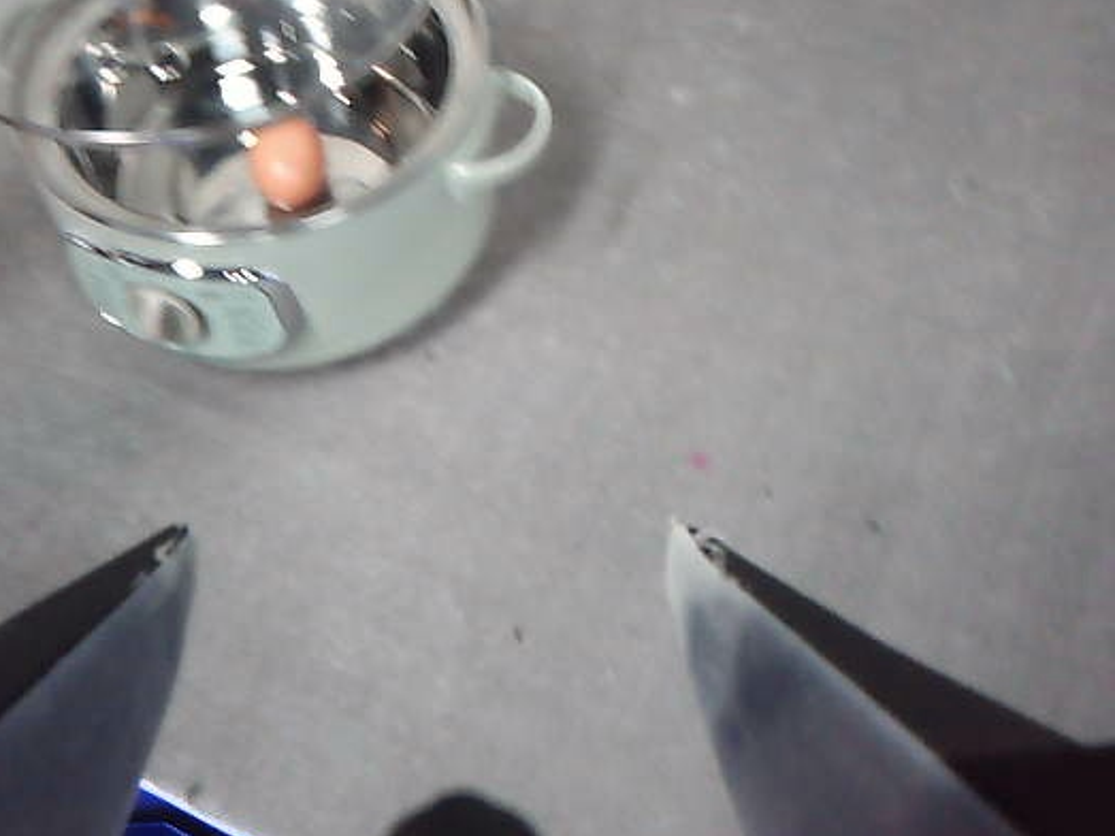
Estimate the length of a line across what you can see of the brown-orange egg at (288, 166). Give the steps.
Actual size: about 4.1 cm
Endpoints: (250, 174), (325, 159)
Size in the image = sqrt((325 - 250)^2 + (174 - 159)^2) = 76 px
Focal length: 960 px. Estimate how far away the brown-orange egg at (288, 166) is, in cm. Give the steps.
Distance = focal length * actual size / size in the image = 960 * 4.1 / 76 = 51.8 cm
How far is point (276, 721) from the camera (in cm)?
44.7
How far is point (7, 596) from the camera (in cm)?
48.3
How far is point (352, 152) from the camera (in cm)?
58.2
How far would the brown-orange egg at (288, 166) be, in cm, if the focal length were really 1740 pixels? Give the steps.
Distance = focal length * actual size / size in the image = 1740 * 4.1 / 76 = 93.9 cm
